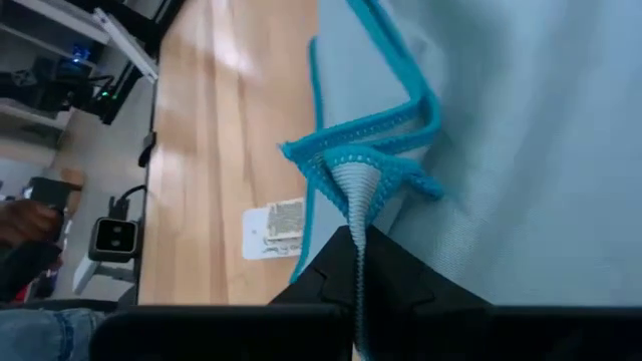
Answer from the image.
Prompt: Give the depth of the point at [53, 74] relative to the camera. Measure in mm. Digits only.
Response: 675

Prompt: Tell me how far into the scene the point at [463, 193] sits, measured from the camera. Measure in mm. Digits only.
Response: 141

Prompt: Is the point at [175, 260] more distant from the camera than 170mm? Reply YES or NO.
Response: YES

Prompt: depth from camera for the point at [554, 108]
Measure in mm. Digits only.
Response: 126

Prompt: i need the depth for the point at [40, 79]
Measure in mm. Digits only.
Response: 664

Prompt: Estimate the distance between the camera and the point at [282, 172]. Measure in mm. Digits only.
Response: 239

